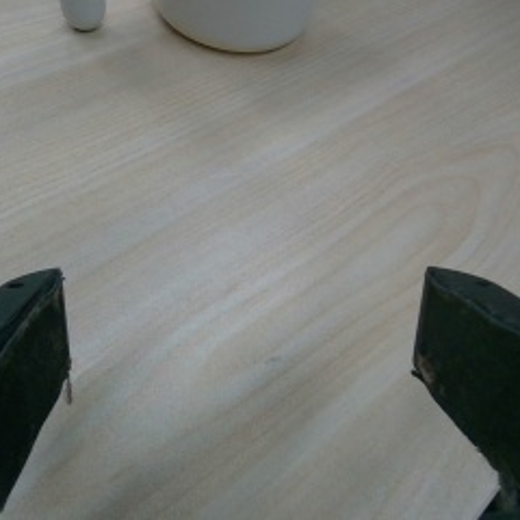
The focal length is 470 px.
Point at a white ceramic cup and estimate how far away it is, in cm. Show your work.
Location: (241, 27)
Opposite edges: (174, 26), (304, 26)
Apparent span = 304 - 174 = 130 px
Physical span ≈ 5.4 cm
Distance = focal length · physical span / apparent span = 470 · 5.4 / 130 = 19.5 cm
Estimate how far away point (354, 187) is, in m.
0.17
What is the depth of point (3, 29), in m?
0.19
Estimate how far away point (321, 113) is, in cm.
18.4
